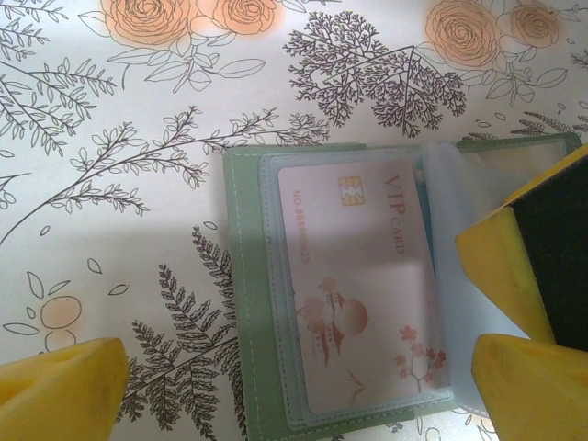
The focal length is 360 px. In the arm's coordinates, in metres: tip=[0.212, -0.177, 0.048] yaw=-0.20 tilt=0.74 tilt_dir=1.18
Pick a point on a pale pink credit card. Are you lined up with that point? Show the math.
Pale pink credit card: at (358, 276)
Where the gripper would land, going straight down: (289, 345)
Error right in the image ≈ 0.025 m
Error up in the image ≈ 0.023 m
Image right, in the arm's axes = (cos(yaw), sin(yaw)) = (cos(-0.20), sin(-0.20)) = (0.980, -0.199)
Image up, in the arm's axes = (-sin(yaw), cos(yaw)) = (0.199, 0.980)
Move = error right * image right + error up * image up = 0.025 * (0.980, -0.199) + 0.023 * (0.199, 0.980) = (0.029, 0.018) m
Target = tip + move = (0.212, -0.177) + (0.029, 0.018) = (0.241, -0.159) m
Length of the move = sqrt(0.029^2 + 0.018^2) = 0.034 m
Lined up (within 0.02 m)? 0.034 >= 0.02, so no
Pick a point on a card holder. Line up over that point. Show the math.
Card holder: at (241, 302)
Where the gripper would land, going straight down: (289, 345)
Error right in the image ≈ -0.016 m
Error up in the image ≈ 0.014 m
Image right, in the arm's axes = (cos(yaw), sin(yaw)) = (cos(-0.20), sin(-0.20)) = (0.980, -0.199)
Image up, in the arm's axes = (-sin(yaw), cos(yaw)) = (0.199, 0.980)
Move = error right * image right + error up * image up = -0.016 * (0.980, -0.199) + 0.014 * (0.199, 0.980) = (-0.013, 0.017) m
Target = tip + move = (0.212, -0.177) + (-0.013, 0.017) = (0.199, -0.160) m
Length of the move = sqrt((-0.013)^2 + 0.017^2) = 0.021 m
Lined up to begin with (within 0.02 m)? 0.021 >= 0.02, so no
